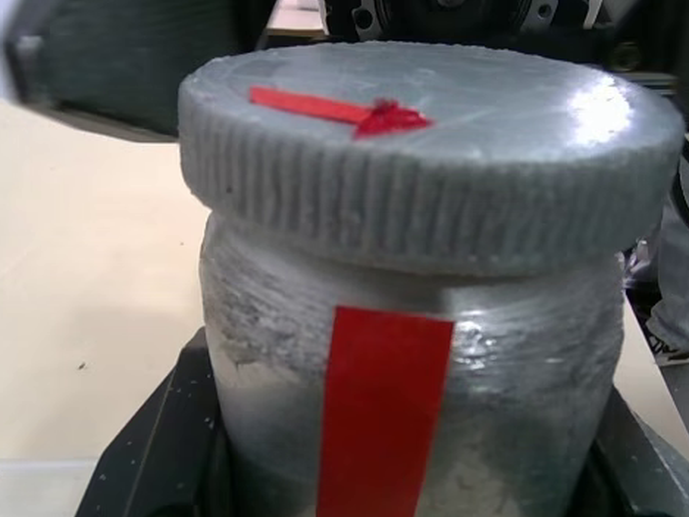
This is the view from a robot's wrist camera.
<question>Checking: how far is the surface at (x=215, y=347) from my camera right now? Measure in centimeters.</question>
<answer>6.2 centimeters.</answer>
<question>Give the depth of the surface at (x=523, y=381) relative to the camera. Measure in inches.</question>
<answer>2.2 inches.</answer>
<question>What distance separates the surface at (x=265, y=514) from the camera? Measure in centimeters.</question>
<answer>6.3 centimeters.</answer>
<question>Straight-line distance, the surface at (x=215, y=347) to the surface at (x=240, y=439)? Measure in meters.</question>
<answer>0.011 meters.</answer>
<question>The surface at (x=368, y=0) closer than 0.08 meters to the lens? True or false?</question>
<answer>False.</answer>
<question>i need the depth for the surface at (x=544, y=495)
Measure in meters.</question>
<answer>0.060 meters.</answer>
